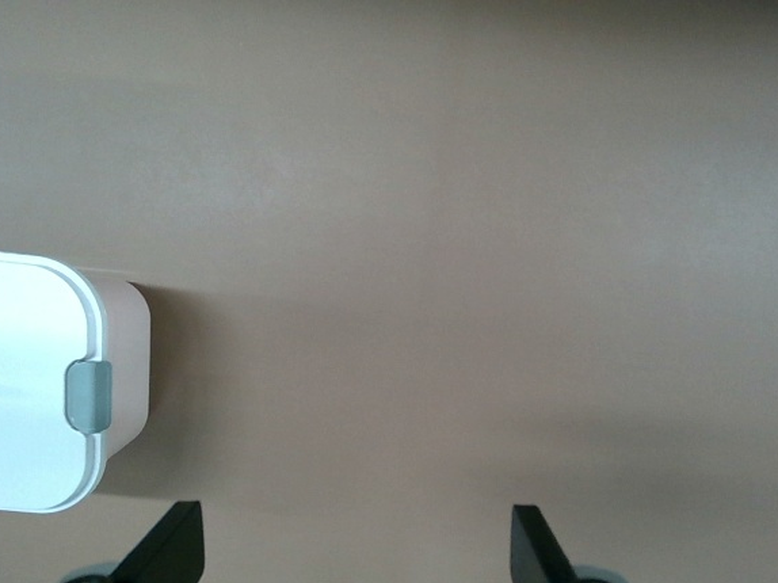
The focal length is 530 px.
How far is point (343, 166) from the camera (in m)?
0.576
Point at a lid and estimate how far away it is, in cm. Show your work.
Pixel: (34, 362)
Opposite edges: (35, 258), (35, 511)
Size in the image = 511 - 258 = 253 px
Actual size ≈ 23.2 cm
Distance from the camera = focal length * actual size / size in the image = 530 * 23.2 / 253 = 48.6 cm
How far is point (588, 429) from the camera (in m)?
0.597
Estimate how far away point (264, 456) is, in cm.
62.1
